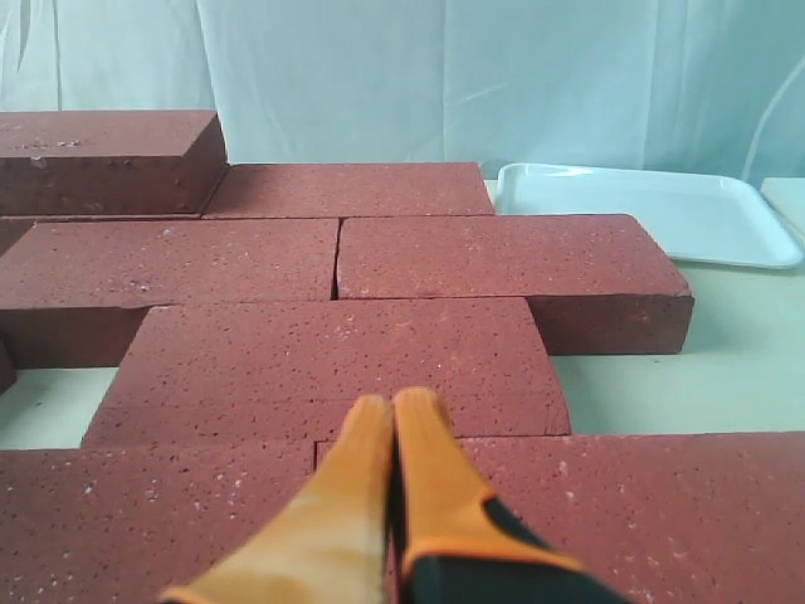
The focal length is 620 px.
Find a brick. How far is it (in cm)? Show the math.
Position in the image: (605, 292)
Edges: (339, 287), (686, 283)
Size in pixels = √((686 - 339)² + (287 - 283)²) = 347 px
True size ≈ 23.2 cm
Depth = focal length × true size / size in pixels = 620 × 23.2 / 347 = 41.5 cm
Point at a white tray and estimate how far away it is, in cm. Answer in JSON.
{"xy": [702, 219], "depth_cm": 60.6}
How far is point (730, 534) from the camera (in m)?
0.250
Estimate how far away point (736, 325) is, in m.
0.461
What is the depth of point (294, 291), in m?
0.404
